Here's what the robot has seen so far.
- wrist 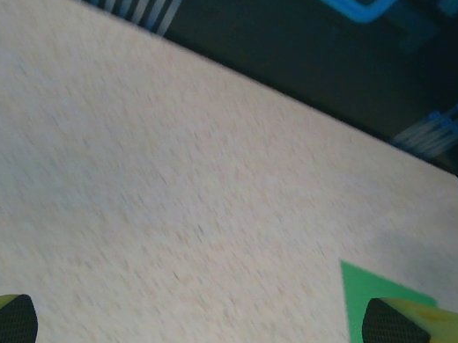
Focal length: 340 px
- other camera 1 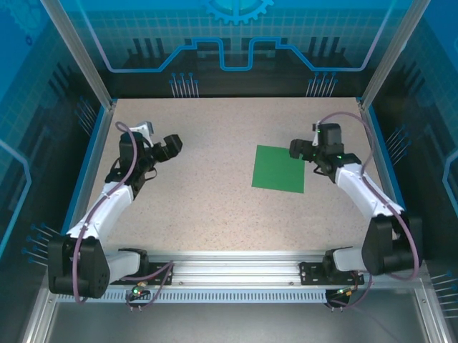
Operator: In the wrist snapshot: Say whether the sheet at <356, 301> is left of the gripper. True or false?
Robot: false
